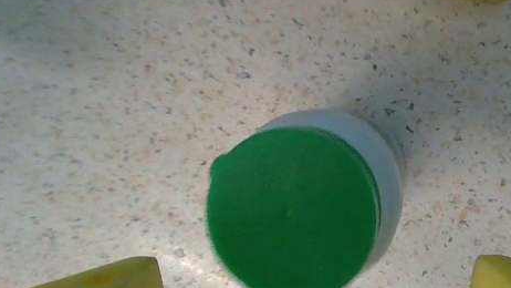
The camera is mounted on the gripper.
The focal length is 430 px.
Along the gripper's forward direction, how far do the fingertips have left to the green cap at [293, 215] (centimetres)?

0.7

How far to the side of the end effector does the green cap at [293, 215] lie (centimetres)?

left: 0.5

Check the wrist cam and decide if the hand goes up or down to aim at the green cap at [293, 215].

up

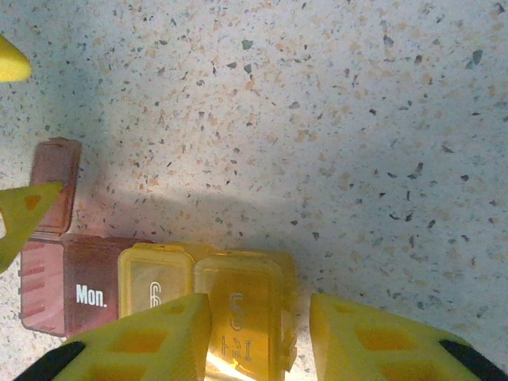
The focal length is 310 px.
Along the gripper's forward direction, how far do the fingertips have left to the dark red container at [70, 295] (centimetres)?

2.0

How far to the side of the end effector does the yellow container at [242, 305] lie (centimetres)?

left: 0.5

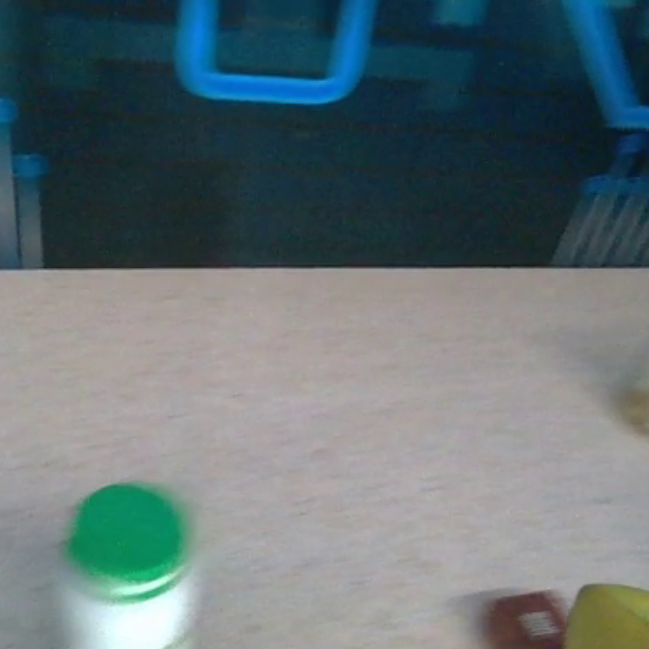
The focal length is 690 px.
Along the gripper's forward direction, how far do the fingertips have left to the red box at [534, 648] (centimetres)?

14.9

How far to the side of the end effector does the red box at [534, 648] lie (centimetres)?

right: 13.2

